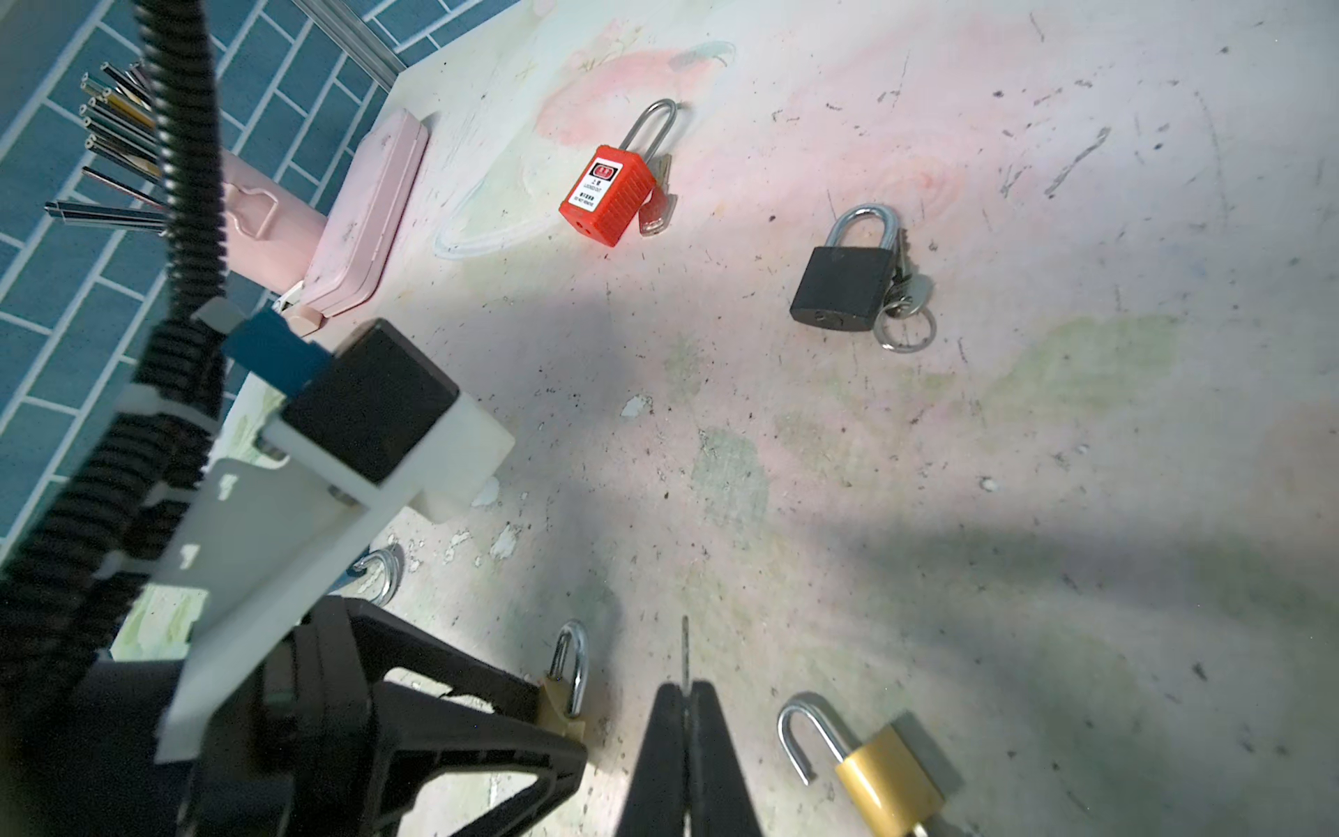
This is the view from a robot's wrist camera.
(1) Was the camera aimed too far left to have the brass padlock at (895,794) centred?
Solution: yes
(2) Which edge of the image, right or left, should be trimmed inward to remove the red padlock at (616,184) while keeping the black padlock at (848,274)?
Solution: left
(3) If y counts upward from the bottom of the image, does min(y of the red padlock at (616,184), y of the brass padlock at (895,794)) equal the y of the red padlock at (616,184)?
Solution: no
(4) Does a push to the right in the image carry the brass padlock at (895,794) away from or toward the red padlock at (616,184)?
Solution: away from
